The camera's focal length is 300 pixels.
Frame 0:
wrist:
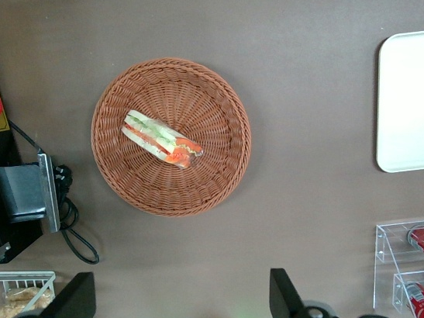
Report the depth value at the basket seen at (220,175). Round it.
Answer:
That's 60 centimeters.
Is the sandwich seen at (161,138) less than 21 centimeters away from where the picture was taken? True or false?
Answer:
False.
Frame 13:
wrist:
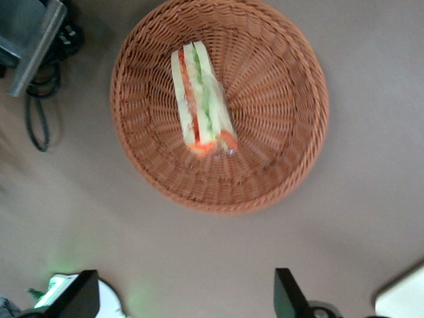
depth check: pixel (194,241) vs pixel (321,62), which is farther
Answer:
The farther one is pixel (194,241).
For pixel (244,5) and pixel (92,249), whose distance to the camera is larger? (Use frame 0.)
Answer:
Pixel (92,249) sits farther back.
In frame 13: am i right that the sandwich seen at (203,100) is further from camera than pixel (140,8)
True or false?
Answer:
False.
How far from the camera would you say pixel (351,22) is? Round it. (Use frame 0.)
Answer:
Approximately 55 centimeters.
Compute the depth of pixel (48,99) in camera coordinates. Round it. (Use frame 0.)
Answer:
Looks like 60 centimeters.
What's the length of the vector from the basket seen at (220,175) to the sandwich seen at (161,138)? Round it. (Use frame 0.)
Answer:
Straight line: 15 centimeters.
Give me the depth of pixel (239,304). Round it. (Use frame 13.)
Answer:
I'd say 57 centimeters.
